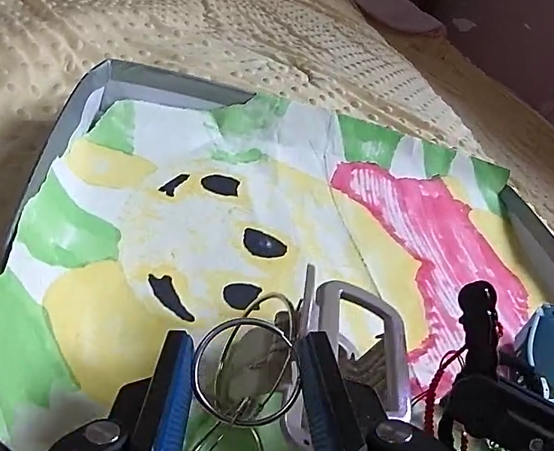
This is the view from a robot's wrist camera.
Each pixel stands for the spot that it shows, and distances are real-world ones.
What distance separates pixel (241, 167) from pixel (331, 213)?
6.0 cm
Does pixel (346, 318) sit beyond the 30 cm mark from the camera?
no
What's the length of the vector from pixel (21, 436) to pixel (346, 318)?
15.2 cm
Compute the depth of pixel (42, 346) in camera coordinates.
12.0 cm
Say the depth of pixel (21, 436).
8.2 cm
